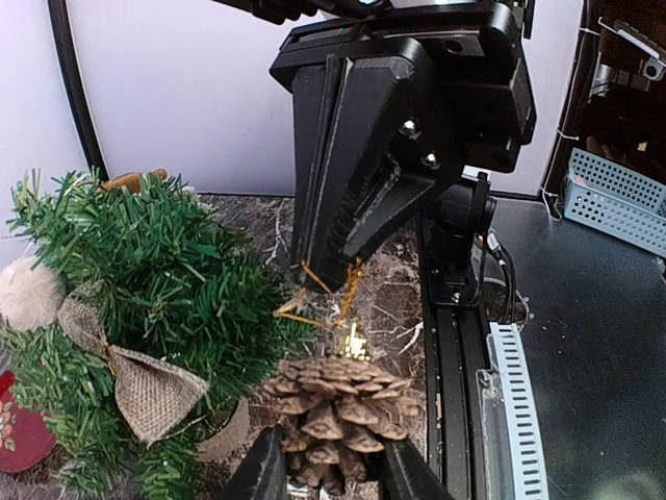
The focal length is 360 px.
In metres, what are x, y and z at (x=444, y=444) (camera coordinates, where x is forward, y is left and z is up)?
(0.307, -0.120, -0.192)

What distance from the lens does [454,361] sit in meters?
0.379

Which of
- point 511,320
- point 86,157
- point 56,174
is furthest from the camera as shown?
point 86,157

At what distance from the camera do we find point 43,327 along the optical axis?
6.58 inches

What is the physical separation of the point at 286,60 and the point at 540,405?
404 millimetres

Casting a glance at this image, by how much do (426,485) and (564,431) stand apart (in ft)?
1.194

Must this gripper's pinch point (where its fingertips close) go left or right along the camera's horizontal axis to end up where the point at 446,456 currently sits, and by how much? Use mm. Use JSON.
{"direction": "right", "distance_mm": 117}

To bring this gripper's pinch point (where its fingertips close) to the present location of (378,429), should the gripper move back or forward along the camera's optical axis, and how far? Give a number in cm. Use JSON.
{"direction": "back", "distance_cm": 1.7}

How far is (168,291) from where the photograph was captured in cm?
15.3

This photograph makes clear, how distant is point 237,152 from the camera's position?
0.683m

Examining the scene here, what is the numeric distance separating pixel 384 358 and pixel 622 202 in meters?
0.543

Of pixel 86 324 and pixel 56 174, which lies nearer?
pixel 86 324

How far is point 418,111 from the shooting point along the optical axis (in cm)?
10.7

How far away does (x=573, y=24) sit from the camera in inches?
16.46

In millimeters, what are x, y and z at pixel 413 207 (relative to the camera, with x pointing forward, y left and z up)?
(135, -35, 17)

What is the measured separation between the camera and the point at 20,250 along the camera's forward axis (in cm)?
53.0

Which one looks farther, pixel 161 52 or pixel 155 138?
pixel 155 138

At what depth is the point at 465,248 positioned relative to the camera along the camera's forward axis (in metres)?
0.460

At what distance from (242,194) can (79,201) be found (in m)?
0.512

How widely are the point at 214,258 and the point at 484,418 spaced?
0.312 m

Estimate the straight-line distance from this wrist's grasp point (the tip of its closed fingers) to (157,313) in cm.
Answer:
9.2

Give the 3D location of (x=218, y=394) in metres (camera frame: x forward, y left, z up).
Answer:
(0.167, 0.054, -0.073)

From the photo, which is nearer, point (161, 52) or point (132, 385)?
point (132, 385)

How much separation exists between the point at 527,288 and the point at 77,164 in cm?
93.3

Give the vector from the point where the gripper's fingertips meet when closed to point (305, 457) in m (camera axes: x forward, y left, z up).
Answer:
(-0.016, 0.007, 0.004)

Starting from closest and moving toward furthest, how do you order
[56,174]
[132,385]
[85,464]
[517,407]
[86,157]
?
[132,385] → [85,464] → [517,407] → [56,174] → [86,157]

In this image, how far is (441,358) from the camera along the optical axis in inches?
15.11
